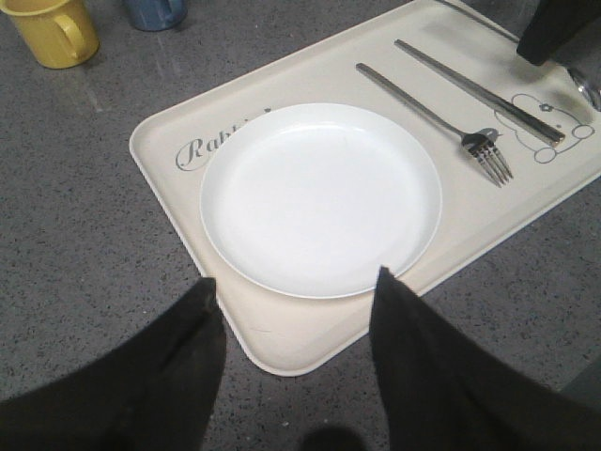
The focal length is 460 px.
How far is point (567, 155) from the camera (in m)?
0.381
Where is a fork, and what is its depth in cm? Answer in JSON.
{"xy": [479, 145], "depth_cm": 37.5}
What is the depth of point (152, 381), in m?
0.073
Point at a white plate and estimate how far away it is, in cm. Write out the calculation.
Location: (320, 194)
Edges: (200, 200), (440, 200)
Span in pixels = 440 - 200 = 240 px
Actual span ≈ 18.2 cm
Distance = focal length · actual span / span in pixels = 460 · 18.2 / 240 = 34.9 cm
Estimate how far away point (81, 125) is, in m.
0.433
